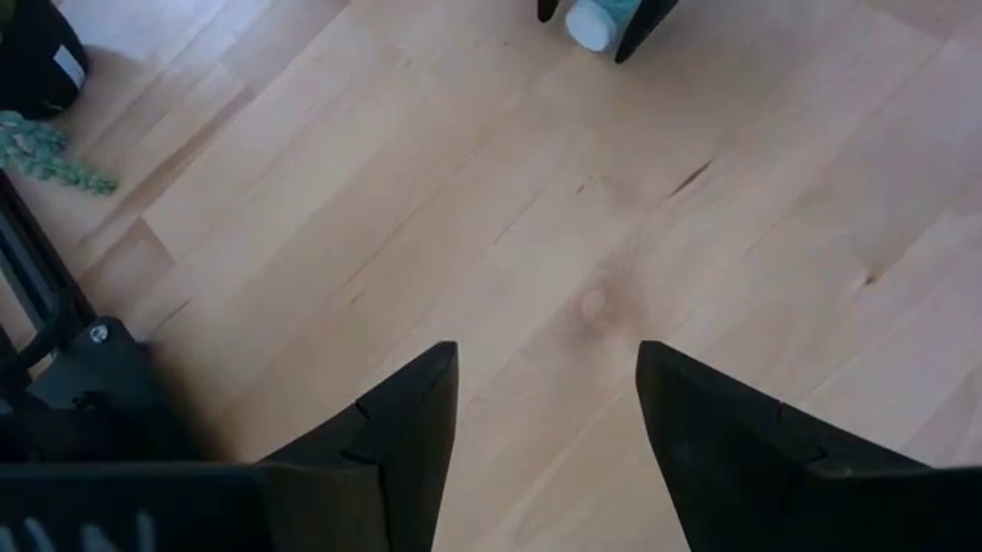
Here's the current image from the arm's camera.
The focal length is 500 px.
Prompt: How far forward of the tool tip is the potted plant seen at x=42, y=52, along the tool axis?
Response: I'd say 0.253 metres.

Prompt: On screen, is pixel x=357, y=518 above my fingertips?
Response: No.

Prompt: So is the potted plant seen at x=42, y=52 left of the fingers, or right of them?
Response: Left, judging by the image.

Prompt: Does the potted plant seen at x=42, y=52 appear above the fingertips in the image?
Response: Yes.

